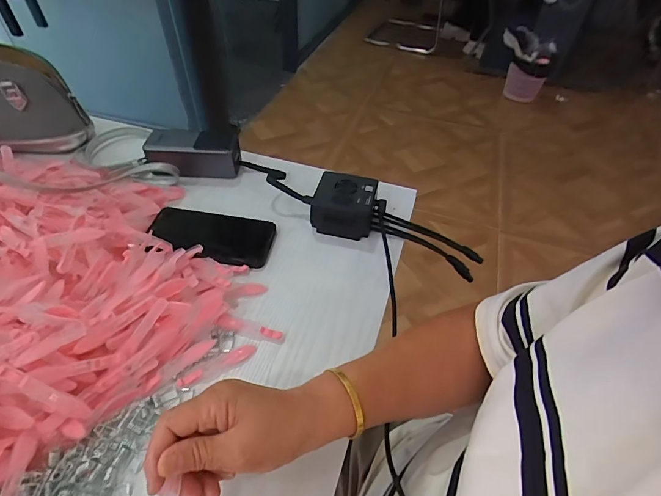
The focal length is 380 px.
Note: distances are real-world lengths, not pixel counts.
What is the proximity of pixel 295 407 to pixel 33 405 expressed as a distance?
0.733 feet

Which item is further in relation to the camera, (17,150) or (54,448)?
(17,150)

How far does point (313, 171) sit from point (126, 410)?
1.332 feet

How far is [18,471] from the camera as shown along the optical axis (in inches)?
11.58

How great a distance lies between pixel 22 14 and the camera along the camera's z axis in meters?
1.59

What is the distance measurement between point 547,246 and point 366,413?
68.55 inches

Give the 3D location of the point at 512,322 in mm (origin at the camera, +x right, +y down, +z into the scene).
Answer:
(151, 62, 317)

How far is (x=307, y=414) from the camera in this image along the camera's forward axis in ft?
0.92

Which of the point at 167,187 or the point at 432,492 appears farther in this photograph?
the point at 167,187

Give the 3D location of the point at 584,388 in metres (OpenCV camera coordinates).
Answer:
(0.149, 0.083, 0.225)

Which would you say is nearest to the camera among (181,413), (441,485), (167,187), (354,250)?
(181,413)

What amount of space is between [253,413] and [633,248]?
11.36 inches

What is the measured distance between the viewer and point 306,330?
0.41 metres

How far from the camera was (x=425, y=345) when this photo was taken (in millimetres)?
339

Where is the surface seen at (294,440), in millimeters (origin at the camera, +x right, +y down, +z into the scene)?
(-26, 135, 269)

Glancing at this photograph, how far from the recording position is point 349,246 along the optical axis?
1.639ft

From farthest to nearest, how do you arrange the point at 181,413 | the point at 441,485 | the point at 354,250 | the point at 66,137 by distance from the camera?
the point at 66,137 > the point at 354,250 > the point at 441,485 > the point at 181,413

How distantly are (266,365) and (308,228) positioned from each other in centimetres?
20.1

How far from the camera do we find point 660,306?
0.21 meters

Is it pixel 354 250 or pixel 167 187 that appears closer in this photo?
pixel 354 250

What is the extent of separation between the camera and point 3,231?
435 millimetres

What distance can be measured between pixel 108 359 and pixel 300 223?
27.5 cm

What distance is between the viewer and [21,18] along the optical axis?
1604mm
